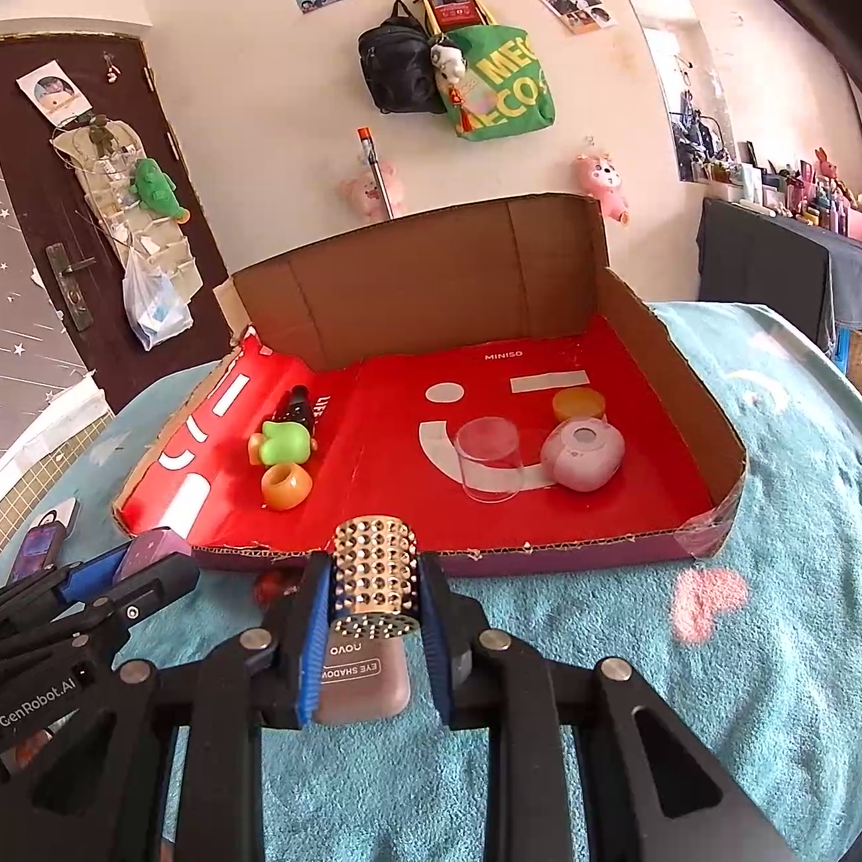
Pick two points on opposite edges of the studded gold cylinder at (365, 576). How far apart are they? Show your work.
True size ≈ 2.3 cm
Opposite edges: (335, 576), (416, 576)
Size in the image = 416 - 335 = 81 px
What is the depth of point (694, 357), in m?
0.27
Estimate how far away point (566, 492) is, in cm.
21.4
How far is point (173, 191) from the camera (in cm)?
96.1
